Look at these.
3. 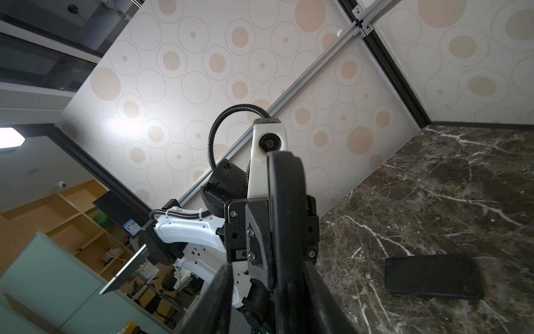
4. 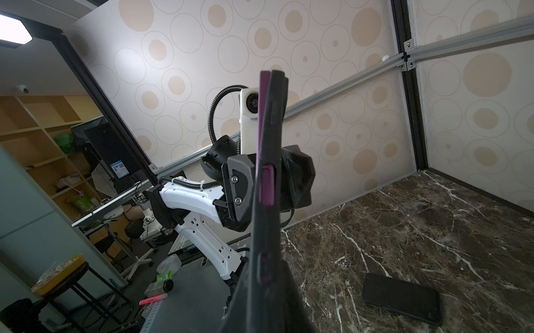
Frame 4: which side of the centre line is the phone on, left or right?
right
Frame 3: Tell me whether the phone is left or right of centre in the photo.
right
